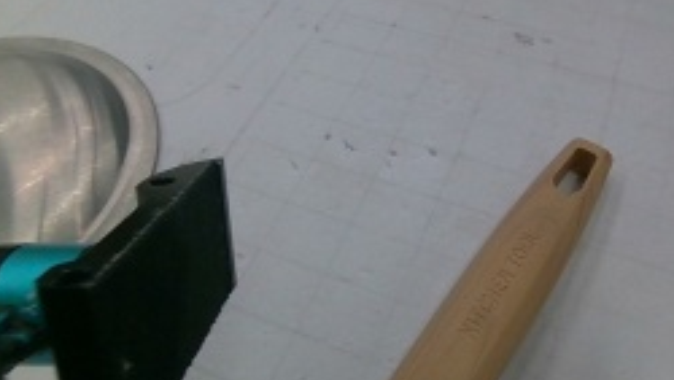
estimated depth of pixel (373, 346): 17.1 centimetres
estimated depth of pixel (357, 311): 17.8 centimetres
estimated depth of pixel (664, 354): 15.9 centimetres
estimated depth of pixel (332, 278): 18.5 centimetres
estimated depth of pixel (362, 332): 17.3 centimetres
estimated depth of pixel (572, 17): 24.7 centimetres
